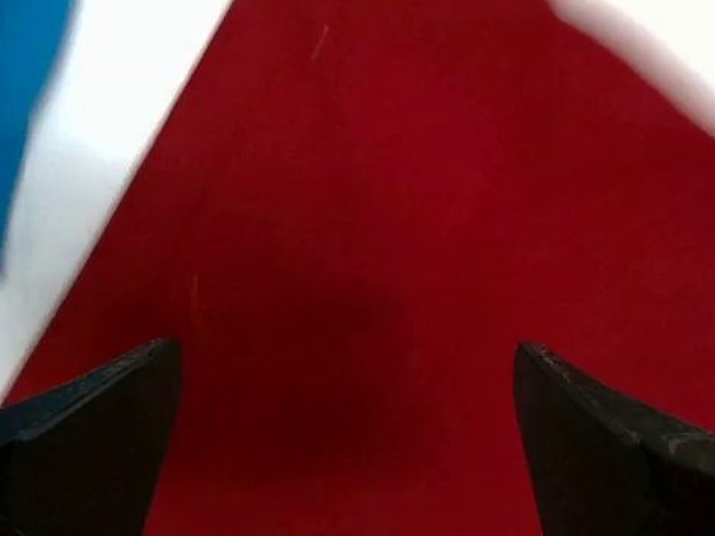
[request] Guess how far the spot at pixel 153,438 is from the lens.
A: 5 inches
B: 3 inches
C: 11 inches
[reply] A
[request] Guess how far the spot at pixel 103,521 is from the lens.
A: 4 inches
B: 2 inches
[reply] A
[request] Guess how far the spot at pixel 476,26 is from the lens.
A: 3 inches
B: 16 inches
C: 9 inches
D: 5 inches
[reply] C
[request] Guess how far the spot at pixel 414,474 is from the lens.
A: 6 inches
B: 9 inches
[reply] B
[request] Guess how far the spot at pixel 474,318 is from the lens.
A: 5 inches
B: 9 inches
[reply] B
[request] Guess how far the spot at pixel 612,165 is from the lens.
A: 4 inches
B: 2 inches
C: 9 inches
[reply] C
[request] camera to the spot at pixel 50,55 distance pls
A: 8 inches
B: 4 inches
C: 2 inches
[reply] A
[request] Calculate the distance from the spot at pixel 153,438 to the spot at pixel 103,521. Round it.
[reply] 1 inch
